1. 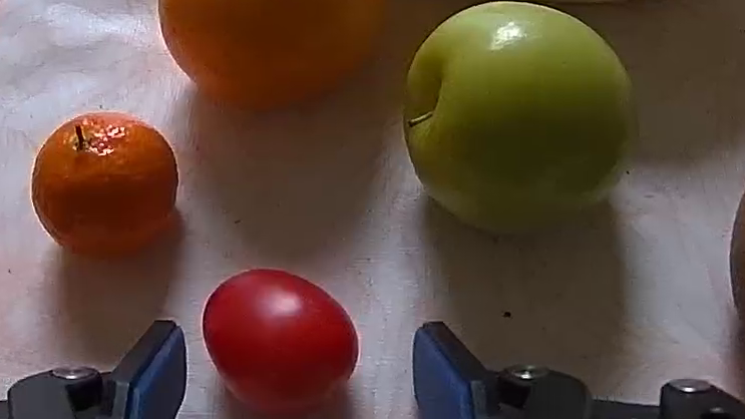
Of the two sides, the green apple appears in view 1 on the right.
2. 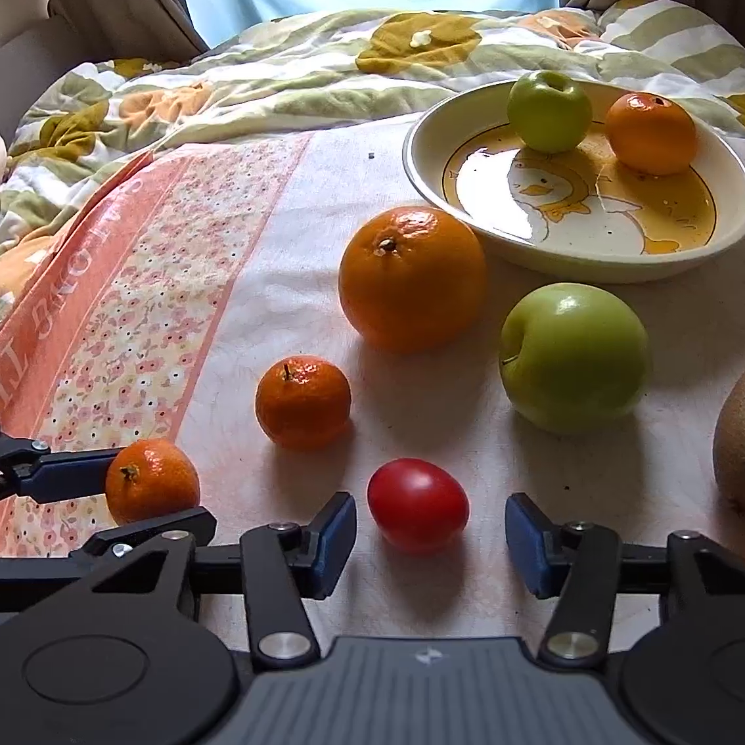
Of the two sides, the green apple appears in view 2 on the right.
